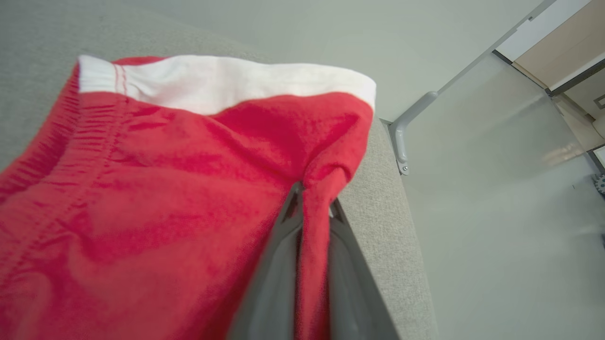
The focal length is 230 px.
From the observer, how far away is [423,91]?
69.8 centimetres

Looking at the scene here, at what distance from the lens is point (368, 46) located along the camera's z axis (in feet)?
1.855

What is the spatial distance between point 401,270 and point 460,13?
1.959 ft

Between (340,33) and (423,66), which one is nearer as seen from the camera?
(340,33)

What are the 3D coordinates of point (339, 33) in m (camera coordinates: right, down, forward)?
(0.087, -0.311, 0.534)

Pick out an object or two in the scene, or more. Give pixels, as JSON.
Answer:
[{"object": "garment", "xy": [166, 189]}]

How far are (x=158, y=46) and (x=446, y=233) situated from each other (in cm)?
99.4

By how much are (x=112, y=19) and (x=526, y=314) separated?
143.1 centimetres

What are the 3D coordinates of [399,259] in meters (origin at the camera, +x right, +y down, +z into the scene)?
(0.076, 0.071, 0.182)

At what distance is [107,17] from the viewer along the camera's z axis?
17.9 cm

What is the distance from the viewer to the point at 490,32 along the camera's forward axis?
537 mm

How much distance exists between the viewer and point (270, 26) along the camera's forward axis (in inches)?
20.11

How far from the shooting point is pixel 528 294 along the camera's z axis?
3.010 feet

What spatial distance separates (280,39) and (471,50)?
482 millimetres

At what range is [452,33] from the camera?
0.540 metres

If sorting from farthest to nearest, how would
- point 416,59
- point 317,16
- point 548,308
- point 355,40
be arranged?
point 548,308 > point 416,59 > point 355,40 > point 317,16

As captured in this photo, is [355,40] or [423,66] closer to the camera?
[355,40]

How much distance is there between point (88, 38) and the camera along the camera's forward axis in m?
0.160
